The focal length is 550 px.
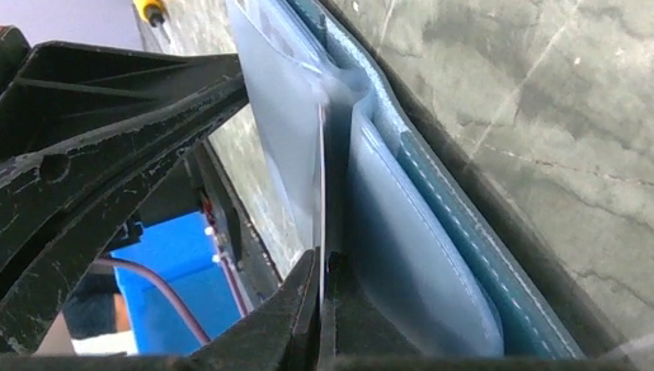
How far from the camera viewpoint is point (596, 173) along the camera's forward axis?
0.07 metres

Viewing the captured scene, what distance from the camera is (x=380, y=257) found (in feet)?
0.43

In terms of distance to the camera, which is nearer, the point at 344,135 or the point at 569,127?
the point at 569,127

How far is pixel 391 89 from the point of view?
0.12m

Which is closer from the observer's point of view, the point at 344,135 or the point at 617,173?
the point at 617,173

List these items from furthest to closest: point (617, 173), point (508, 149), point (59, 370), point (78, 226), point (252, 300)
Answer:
1. point (252, 300)
2. point (78, 226)
3. point (508, 149)
4. point (617, 173)
5. point (59, 370)

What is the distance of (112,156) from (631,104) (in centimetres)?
15.0

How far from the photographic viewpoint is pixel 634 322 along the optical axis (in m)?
0.08

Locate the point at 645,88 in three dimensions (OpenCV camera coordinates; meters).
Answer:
(0.038, -0.011, 0.063)

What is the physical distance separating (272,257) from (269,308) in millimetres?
243

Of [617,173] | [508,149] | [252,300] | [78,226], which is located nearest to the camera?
[617,173]

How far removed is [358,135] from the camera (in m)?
0.12

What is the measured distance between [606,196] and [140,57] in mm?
174

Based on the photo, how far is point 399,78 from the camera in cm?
11.9

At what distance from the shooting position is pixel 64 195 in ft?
0.55

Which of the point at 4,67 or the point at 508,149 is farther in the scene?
the point at 4,67

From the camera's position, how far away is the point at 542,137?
0.270ft

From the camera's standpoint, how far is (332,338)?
3.40 inches

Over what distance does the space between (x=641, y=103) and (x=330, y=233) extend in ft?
0.31

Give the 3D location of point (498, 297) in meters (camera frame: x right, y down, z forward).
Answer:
(0.030, 0.020, 0.096)

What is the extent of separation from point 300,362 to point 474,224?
0.04 m

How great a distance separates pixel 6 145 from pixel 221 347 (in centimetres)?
13.0

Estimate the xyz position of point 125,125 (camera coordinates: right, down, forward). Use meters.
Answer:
(-0.063, -0.019, 0.175)
